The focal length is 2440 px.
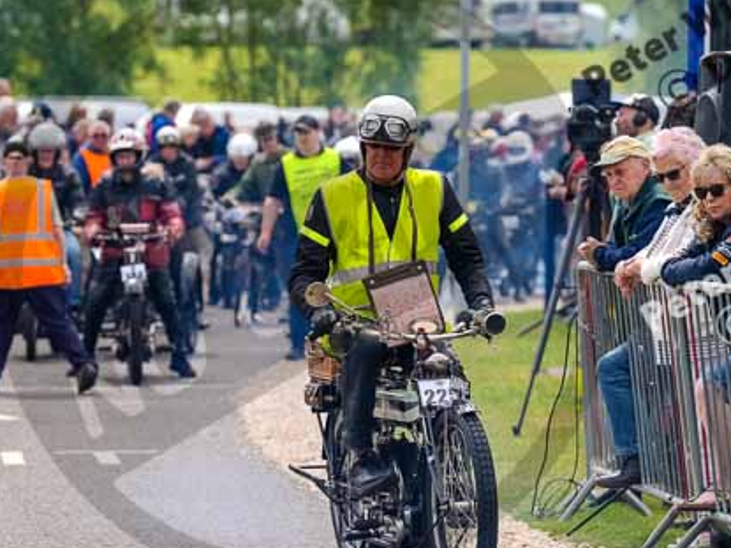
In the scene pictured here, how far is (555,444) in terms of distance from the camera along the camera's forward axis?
14724mm

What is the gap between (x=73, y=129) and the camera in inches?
1178

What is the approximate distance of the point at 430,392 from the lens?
31.6ft

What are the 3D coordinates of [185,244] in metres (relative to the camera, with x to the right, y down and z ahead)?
(-1.70, -0.28, 23.01)

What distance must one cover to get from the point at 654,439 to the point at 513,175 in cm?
2113

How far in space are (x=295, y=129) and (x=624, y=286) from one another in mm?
9765

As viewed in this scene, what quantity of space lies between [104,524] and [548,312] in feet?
14.3

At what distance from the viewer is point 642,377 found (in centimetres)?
1132

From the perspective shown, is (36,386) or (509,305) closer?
(36,386)

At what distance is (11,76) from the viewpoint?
75.7m

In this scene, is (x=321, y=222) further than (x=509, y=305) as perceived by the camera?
No

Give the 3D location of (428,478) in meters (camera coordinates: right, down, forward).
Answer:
(0.25, 0.82, 9.77)

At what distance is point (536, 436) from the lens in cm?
1506

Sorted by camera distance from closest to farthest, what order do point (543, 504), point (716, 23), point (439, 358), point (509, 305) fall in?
point (439, 358)
point (543, 504)
point (716, 23)
point (509, 305)

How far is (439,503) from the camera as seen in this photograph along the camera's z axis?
380 inches

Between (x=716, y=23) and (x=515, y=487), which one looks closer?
(x=515, y=487)

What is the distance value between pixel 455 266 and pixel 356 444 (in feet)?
2.85

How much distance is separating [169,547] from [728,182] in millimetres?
2983

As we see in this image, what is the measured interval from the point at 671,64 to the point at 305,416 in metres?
42.2

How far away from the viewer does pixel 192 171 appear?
23120mm

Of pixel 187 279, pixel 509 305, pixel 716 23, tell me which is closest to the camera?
pixel 716 23

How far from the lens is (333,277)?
1020cm

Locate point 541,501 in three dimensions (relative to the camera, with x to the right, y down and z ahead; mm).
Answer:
(903, 1166, 12530)
